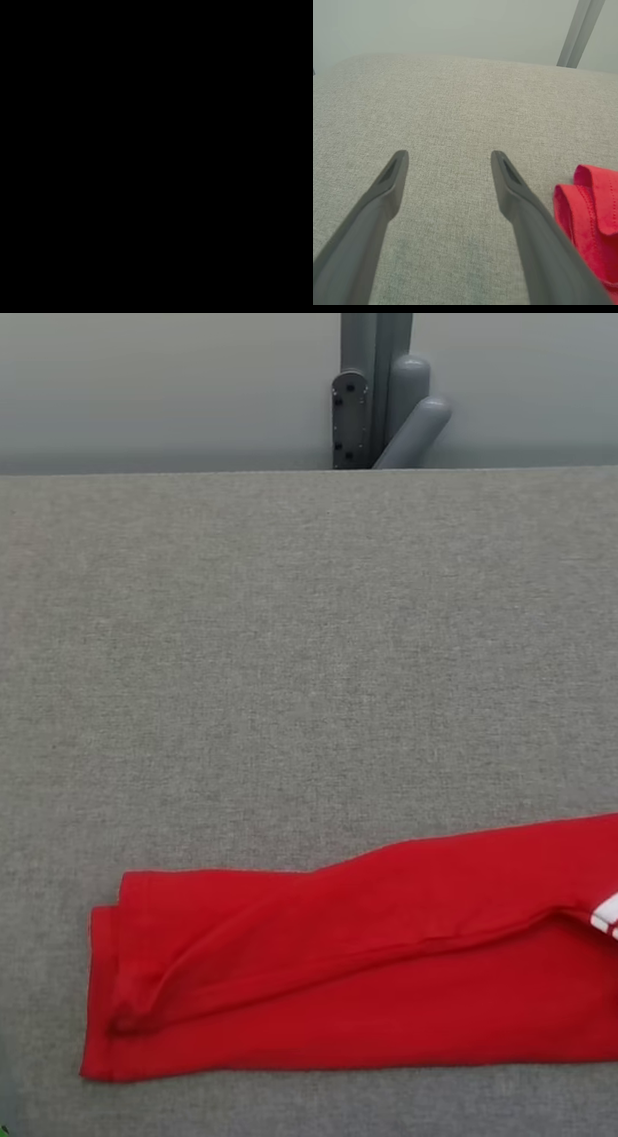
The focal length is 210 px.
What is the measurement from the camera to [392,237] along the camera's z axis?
0.14 metres

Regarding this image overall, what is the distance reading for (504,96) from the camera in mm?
274

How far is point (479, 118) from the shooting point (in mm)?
236

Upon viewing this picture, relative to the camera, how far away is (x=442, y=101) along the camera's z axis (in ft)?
0.84

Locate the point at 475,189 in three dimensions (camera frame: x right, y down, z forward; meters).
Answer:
(0.009, 0.030, 0.173)

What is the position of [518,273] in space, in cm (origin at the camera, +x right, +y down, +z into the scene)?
(3.4, 7.7, 13.7)

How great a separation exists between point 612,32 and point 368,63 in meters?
0.69

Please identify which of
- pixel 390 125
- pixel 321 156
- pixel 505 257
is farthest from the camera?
pixel 390 125

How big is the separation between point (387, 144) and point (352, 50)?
672 mm

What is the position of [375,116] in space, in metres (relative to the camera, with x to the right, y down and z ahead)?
(-0.102, -0.042, 0.227)

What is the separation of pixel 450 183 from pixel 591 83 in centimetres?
28.7

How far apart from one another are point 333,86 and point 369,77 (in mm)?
53

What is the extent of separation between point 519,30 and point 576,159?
56.6 cm

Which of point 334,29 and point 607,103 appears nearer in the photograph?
point 607,103

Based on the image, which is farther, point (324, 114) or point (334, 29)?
point (334, 29)

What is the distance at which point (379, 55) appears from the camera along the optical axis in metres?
0.38

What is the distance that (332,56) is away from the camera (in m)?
0.69

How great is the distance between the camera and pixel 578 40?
64.0 centimetres

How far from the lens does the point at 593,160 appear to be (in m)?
0.20

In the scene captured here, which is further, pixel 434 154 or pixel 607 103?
pixel 607 103

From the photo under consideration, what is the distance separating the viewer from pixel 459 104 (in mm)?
253

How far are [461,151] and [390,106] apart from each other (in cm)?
11.1

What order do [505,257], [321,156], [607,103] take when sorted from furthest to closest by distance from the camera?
[607,103]
[321,156]
[505,257]
